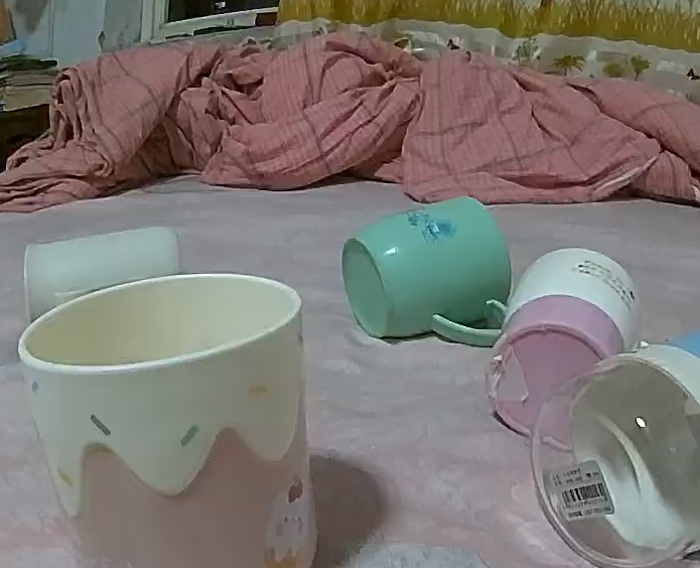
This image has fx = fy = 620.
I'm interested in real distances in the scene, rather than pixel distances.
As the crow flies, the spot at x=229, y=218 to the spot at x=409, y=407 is 56.6 centimetres.
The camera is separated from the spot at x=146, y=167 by 118.0 centimetres.
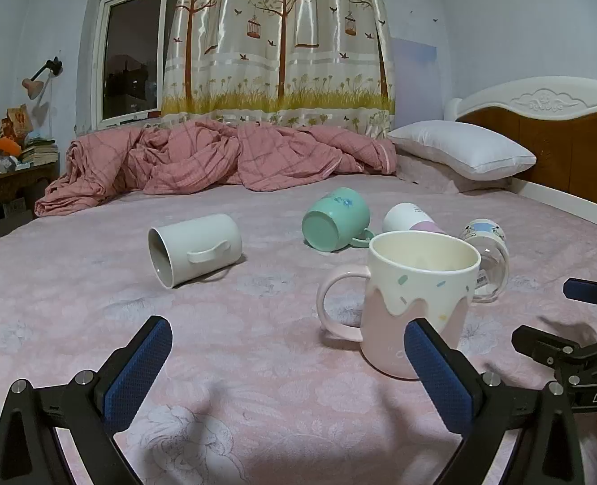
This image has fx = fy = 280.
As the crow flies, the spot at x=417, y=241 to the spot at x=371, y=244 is 5.5 centimetres.
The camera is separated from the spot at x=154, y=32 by 112.0 centimetres.
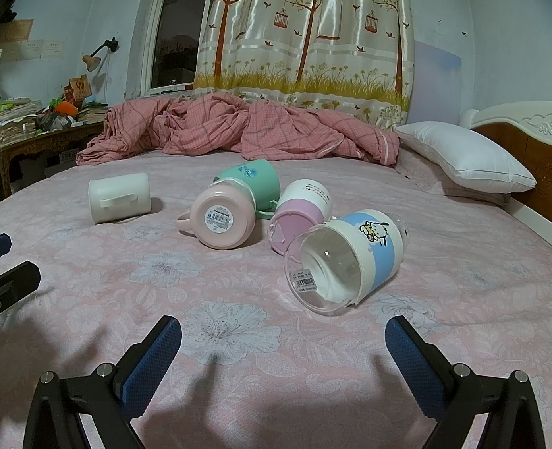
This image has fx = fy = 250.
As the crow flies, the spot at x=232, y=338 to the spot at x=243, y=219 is 15.7 centimetres.
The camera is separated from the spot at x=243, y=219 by 29.2 centimetres.
